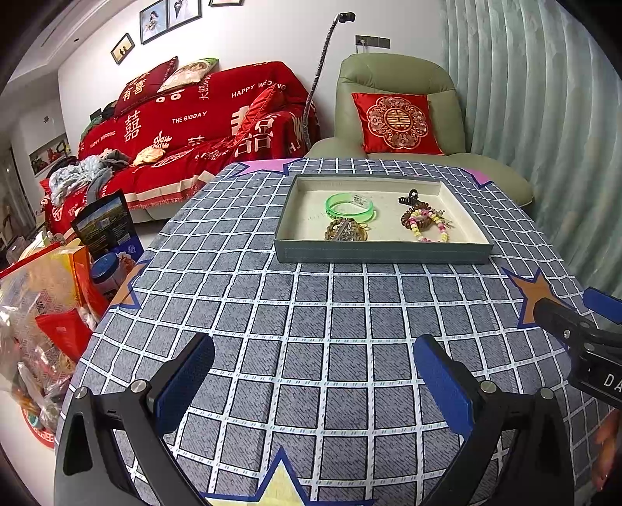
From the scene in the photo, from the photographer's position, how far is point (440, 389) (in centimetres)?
7.4

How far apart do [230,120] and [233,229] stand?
4.595ft

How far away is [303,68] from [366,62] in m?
0.528

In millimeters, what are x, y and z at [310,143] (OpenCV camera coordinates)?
(-16, -530, 944)

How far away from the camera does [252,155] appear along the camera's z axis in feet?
3.058

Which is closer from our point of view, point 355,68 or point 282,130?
point 282,130

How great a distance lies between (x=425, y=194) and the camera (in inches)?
16.60

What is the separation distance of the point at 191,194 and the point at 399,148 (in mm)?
1030

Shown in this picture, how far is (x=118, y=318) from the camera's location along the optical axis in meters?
0.228

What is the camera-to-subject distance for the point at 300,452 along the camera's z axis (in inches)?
5.51

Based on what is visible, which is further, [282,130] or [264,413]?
[282,130]

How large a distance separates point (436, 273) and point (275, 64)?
5.615ft

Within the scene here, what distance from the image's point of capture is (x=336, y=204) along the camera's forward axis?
38.9 cm

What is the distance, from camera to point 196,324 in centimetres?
23.1

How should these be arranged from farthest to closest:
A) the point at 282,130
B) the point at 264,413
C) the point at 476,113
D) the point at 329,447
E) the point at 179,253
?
the point at 476,113 → the point at 282,130 → the point at 179,253 → the point at 264,413 → the point at 329,447

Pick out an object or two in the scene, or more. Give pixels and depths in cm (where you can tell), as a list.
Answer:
- green bangle [351, 206]
- shallow grey-green tray [382, 251]: 27.1 cm
- green armchair [397, 102]: 94.2 cm
- pink-and-yellow bead bracelet [430, 226]
- red sofa [201, 129]: 135.0 cm

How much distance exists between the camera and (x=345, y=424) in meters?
0.155

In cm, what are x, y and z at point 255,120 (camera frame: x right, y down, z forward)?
(-25.7, -64.7, 90.6)
